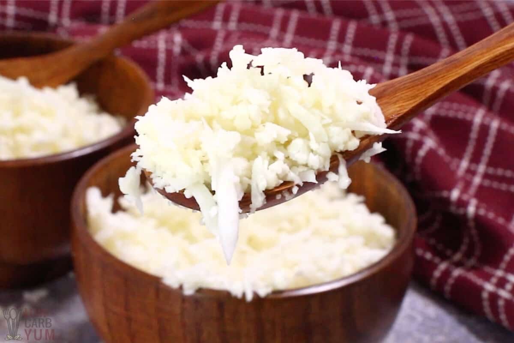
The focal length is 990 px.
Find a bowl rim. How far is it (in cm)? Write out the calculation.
Pixel: (220, 293)
Endpoints: (73, 229), (410, 247)
Span in the image = √((410 − 73)² + (247 − 229)²) = 337 px
True span ≈ 11.2 cm
Depth = focal length × true span ÷ span in the image = 990 × 11.2 ÷ 337 = 32.9 cm
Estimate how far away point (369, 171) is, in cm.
38.4
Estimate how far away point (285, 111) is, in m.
0.289
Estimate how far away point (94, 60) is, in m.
0.445
